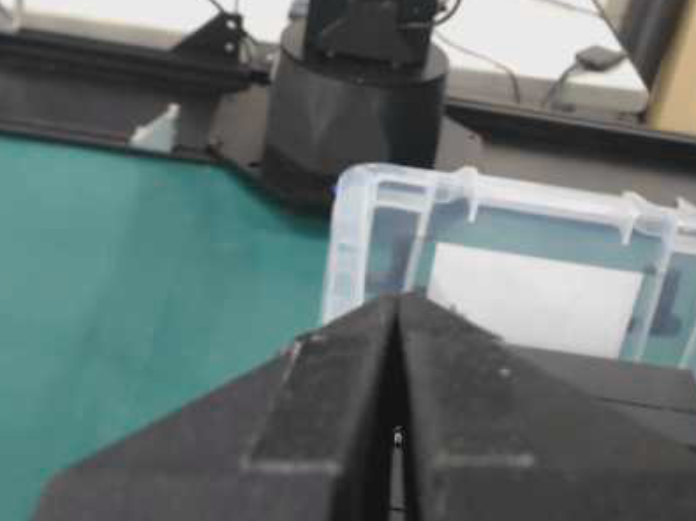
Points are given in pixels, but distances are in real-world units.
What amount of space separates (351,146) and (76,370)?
237mm

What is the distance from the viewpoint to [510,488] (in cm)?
8.7

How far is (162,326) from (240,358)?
0.051 meters

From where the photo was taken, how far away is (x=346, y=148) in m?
0.740

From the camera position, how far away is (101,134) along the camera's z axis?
815 millimetres

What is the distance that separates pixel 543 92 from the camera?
110.2cm

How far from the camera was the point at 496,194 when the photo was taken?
0.506 meters

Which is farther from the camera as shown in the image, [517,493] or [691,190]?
[691,190]

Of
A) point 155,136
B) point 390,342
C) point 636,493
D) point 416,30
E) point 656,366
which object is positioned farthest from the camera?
point 155,136

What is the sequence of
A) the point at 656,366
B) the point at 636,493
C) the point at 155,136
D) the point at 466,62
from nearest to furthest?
the point at 636,493
the point at 656,366
the point at 155,136
the point at 466,62

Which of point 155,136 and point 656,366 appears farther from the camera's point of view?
point 155,136

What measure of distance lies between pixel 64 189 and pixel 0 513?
30.5 cm

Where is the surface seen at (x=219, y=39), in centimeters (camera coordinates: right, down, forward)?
(-10.0, -17.2, 89.9)

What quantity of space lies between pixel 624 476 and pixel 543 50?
111.2 cm

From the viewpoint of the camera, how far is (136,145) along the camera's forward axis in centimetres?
80.4

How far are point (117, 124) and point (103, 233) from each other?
0.138m

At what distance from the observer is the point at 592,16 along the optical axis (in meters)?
1.278

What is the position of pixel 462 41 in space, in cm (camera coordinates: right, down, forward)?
(11.5, -22.0, 115.0)

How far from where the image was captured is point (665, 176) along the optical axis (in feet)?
2.879

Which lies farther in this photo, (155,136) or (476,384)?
(155,136)

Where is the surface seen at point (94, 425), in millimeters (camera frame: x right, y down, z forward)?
(-125, 81, 569)

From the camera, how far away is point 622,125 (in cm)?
91.0
